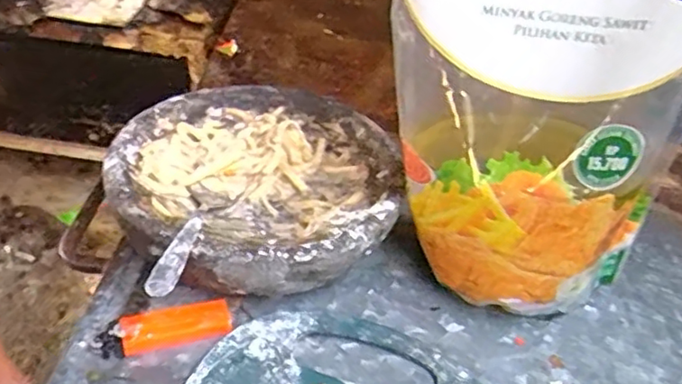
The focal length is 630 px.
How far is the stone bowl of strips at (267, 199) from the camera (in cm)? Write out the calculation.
Endpoints: (104, 190), (404, 190)
Actual size: about 22.1 cm
Size in the image = 404 - 104 = 300 px
Distance from the camera = focal length * actual size / size in the image = 630 * 22.1 / 300 = 46.4 cm
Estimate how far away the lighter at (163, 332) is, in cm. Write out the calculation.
Endpoints: (96, 342), (232, 314)
Actual size: about 8.4 cm
Size in the image = sqrt((232 - 96)^2 + (342 - 314)^2) = 139 px
Distance from the camera = focal length * actual size / size in the image = 630 * 8.4 / 139 = 38.1 cm
